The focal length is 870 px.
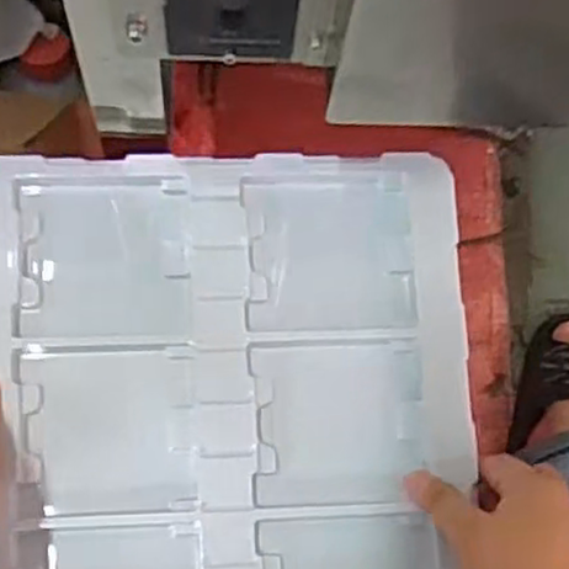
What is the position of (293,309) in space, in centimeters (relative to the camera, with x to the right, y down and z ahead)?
(0.5, 1.5, 50.7)

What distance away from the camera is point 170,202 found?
51.4 cm

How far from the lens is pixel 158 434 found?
1.577ft

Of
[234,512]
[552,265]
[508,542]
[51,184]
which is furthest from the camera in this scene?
[552,265]

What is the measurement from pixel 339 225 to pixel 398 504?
0.17 meters

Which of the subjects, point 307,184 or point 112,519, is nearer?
point 112,519

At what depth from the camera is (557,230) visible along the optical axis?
3.568ft

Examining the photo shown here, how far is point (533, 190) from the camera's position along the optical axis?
1099 mm

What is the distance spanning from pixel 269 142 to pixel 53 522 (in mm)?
611

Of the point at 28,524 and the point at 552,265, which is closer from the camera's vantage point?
the point at 28,524

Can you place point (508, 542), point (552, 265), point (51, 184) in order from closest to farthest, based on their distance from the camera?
point (508, 542), point (51, 184), point (552, 265)

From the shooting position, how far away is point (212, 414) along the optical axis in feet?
1.57

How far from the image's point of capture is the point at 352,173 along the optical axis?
0.54 m

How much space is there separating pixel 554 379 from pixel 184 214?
1.839ft

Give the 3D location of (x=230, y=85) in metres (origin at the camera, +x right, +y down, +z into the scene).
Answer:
(-0.058, -0.209, 0.975)

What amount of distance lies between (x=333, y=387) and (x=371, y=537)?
88mm

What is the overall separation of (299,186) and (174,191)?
74 millimetres

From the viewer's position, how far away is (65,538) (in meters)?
0.46

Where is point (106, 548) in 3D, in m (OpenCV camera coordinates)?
(-0.098, 0.144, 0.461)

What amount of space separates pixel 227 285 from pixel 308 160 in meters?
0.10

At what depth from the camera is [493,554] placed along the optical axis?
40.7cm

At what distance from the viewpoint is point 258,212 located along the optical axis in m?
0.52
